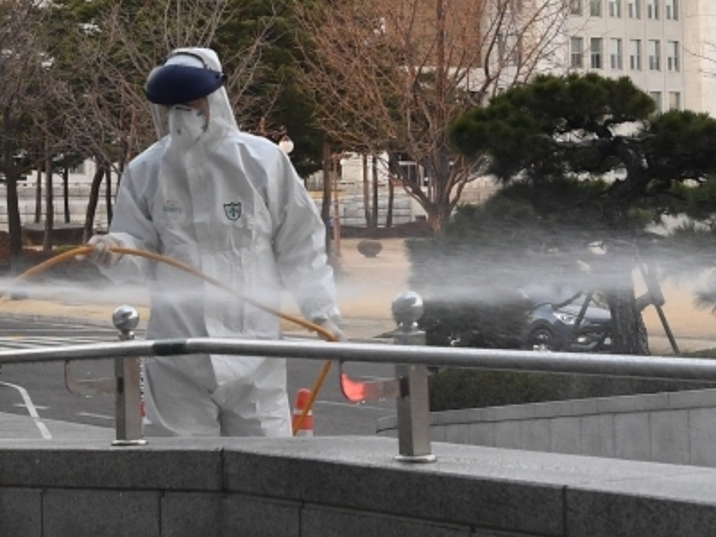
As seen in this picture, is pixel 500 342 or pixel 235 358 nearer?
pixel 235 358

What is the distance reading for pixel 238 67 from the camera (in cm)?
4777

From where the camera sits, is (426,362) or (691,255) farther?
(691,255)

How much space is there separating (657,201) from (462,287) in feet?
6.12

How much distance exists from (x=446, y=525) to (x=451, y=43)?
2943 centimetres

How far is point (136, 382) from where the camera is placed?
6.91m

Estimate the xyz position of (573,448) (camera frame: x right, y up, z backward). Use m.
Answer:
(1.44, -1.20, -14.40)

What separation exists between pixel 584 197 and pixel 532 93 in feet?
3.34

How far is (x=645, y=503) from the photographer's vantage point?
4.63m

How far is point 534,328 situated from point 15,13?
452 inches

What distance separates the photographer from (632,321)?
18.0 meters

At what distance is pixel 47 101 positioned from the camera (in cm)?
4491

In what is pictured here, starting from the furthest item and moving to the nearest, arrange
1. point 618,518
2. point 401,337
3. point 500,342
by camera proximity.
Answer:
1. point 500,342
2. point 401,337
3. point 618,518

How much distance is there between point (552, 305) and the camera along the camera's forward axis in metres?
19.7

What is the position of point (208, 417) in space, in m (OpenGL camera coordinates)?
(-0.52, -0.52, -7.63)

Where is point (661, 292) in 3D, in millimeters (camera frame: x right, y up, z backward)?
(2471, -197, -17536)

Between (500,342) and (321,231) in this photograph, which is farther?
(500,342)

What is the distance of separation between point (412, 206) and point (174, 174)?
6355cm

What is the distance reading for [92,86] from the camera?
44.4 m

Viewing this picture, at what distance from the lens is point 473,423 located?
48.6 ft

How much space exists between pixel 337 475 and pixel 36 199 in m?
64.7

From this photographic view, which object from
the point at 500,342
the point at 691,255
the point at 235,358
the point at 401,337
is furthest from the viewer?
the point at 500,342

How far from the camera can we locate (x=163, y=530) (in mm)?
6402
